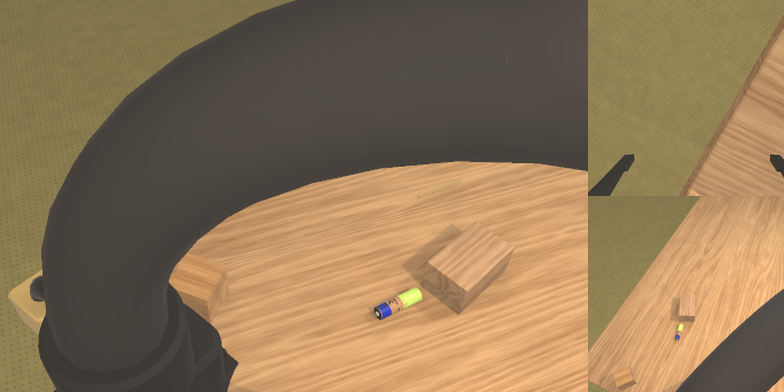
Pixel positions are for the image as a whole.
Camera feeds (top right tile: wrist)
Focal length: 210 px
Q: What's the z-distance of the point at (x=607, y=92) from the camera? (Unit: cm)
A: 117.9 cm.
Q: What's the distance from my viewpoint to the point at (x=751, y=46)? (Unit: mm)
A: 1074 mm.
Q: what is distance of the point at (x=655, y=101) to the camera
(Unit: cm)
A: 117.3 cm.
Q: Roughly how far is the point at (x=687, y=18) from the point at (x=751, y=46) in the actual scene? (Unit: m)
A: 0.364 m.
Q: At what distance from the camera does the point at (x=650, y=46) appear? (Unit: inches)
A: 43.7 in.
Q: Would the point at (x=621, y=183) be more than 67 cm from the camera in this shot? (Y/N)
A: Y.
